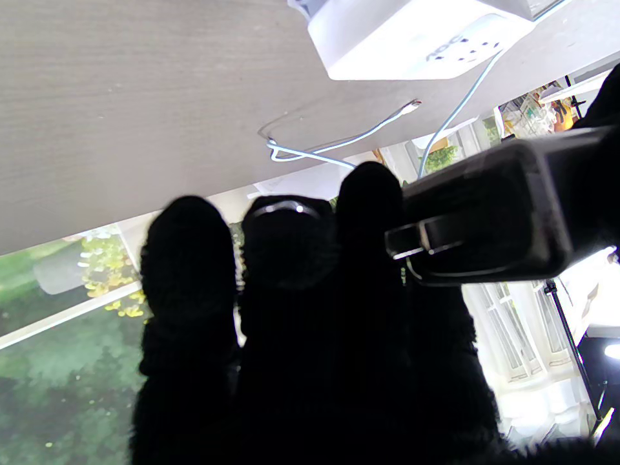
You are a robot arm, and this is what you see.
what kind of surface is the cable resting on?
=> it's resting on a flat, greyish-brown surface that looks like a tabletop.
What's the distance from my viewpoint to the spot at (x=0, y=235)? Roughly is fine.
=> 29 cm
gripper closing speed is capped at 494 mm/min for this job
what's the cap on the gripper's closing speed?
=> the closing speed is capped at 494 mm/min.
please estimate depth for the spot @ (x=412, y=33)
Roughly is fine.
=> 12 cm
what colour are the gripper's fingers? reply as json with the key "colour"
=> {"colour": "black"}
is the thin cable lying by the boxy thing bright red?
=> no, the cable is a pale blue, not bright red.
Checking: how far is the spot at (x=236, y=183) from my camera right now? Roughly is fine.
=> 48 cm
